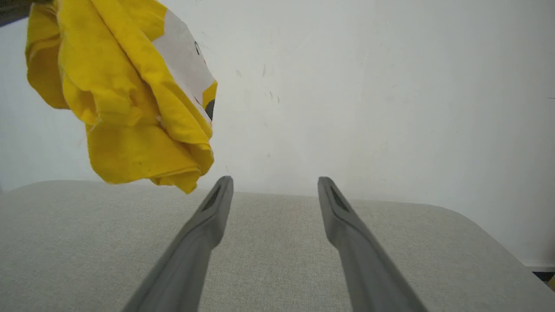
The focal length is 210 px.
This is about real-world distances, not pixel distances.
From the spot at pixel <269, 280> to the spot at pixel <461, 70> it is 59.0 cm.
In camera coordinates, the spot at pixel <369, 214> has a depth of 40.7 cm.
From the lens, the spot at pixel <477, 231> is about 37.7 cm away.
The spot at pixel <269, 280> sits 25.9 cm from the camera.
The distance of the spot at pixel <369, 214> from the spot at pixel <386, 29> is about 39.6 cm.
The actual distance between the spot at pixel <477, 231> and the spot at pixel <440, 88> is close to 31.7 cm.
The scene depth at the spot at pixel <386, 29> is 45.7 cm.
